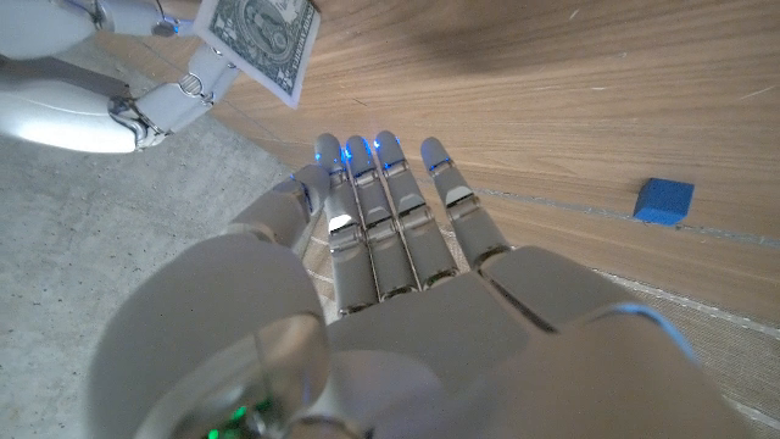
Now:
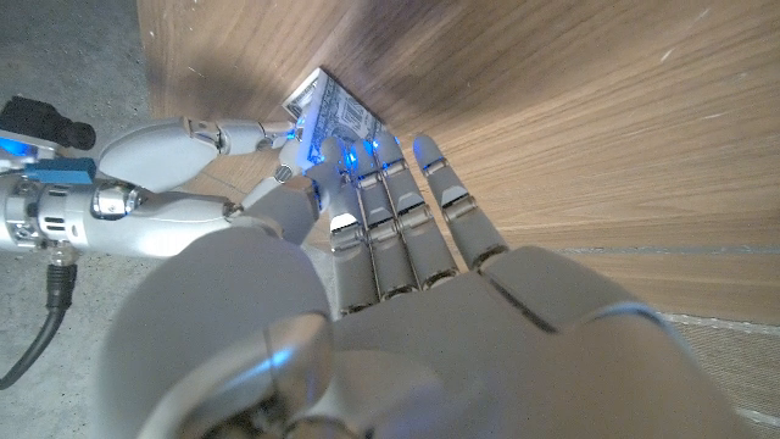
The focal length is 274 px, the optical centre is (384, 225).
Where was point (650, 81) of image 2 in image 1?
[559, 37]
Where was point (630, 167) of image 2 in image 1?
[536, 122]
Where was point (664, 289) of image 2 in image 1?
[548, 236]
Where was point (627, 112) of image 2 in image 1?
[538, 65]
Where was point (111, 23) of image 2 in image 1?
out of view
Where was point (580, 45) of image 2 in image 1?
out of view
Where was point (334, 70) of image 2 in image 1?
out of view
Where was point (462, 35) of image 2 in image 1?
out of view
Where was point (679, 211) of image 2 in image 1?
[565, 171]
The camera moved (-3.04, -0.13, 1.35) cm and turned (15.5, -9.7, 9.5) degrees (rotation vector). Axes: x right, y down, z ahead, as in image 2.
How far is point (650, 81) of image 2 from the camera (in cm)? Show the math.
Same point in image 1: (559, 37)
Lens distortion: small, but non-square pixels can throw off triangulation
Estimated depth ~ 14.5 cm
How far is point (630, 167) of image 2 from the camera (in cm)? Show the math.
Same point in image 1: (536, 122)
Lens distortion: small
Without the rotation = (536, 122) rotated by (-15.5, 9.7, -9.5) degrees = (574, 166)
Shift in x = 574 - 630 = -56 px
Pixels from centre = 574 - 384 = 190 px
Depth = (focal length * move right - pixels from centre * move ahead) / shift = (274 * (-3.04) - 190 * 1.35) / (-56) = (-832.96 - 256.5) / (-56) = -1089.46 / (-56) = 19.5 cm
